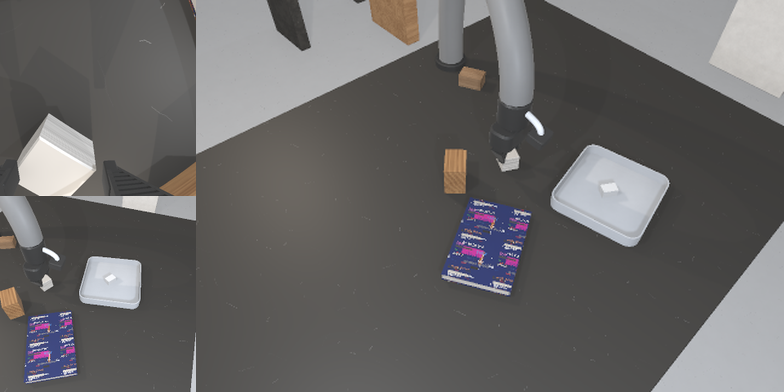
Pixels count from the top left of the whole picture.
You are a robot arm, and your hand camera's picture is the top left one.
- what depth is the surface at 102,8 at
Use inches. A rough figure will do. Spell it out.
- five inches
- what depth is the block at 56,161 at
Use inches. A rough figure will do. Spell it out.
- four inches
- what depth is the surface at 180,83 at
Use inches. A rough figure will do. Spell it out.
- six inches
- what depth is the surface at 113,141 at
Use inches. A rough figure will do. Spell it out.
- six inches
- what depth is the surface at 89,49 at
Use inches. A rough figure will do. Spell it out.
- five inches
